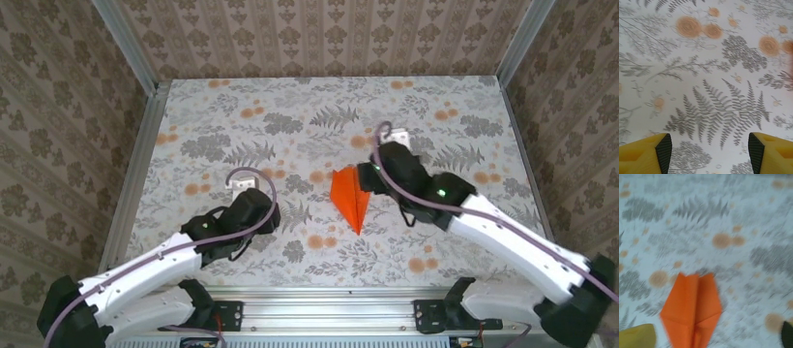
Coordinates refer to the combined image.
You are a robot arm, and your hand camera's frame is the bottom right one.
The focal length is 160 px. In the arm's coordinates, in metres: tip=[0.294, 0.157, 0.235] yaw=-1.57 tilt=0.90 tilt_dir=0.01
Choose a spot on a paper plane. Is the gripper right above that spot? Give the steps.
Paper plane: pixel (693, 315)
Where the gripper would land: (721, 342)
Offset right in the picture ≈ -0.049 m
Offset up in the picture ≈ 0.045 m
Picture right, in the arm's axes = (cos(yaw), sin(yaw)) = (cos(-1.57), sin(-1.57)) = (0.001, -1.000)
Picture up, in the arm's axes = (-sin(yaw), cos(yaw)) = (1.000, 0.001)
Move = offset right × picture right + offset up × picture up = -0.049 × (0.001, -1.000) + 0.045 × (1.000, 0.001) = (0.045, 0.049) m
New position = tip + move = (0.294, 0.157) + (0.045, 0.049) = (0.339, 0.206) m
Distance to move = √(0.045² + 0.049²) = 0.067 m
Lined up (within 0.02 m)? 0.067 ≥ 0.02, so no
